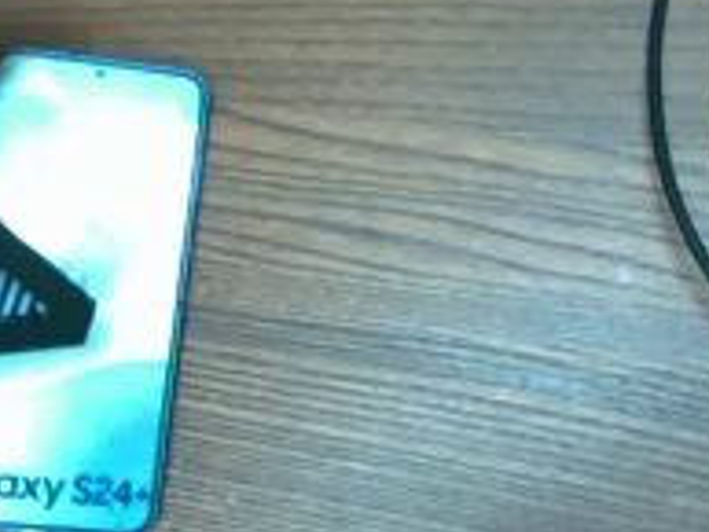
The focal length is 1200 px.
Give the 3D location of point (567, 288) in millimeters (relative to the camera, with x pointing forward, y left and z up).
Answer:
(396, -71, -6)

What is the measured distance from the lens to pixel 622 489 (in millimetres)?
384

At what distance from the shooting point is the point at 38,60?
426mm

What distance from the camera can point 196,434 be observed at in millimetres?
408

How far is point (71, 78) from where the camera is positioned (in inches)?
16.72

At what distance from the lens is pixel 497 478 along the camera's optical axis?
391mm

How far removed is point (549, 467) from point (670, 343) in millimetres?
56

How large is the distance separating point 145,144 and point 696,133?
189mm

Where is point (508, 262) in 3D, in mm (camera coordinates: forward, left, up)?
(401, -52, 2)

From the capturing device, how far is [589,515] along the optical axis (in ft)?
1.262

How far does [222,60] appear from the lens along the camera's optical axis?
42.9 centimetres

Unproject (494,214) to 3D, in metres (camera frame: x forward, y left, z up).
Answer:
(0.404, -0.047, 0.018)

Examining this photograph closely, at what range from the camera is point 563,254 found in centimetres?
39.8

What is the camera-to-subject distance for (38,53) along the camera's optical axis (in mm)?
428
